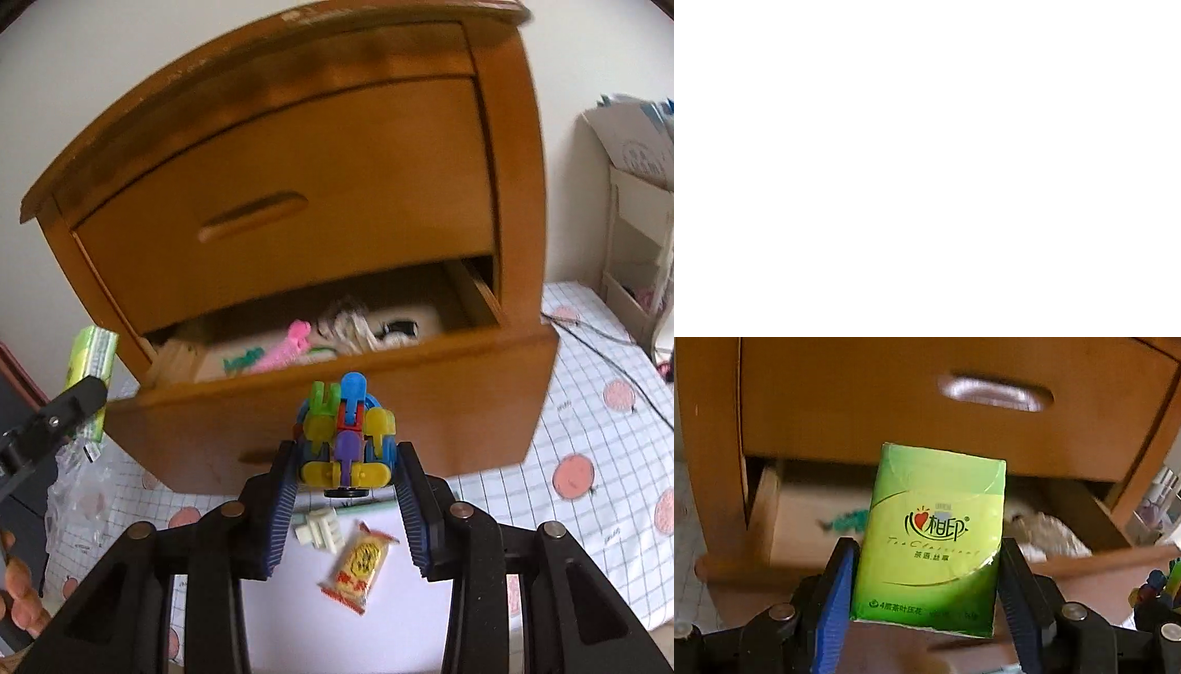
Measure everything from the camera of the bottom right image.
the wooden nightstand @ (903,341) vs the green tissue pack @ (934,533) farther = The wooden nightstand.
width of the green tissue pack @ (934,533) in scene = 45 mm.
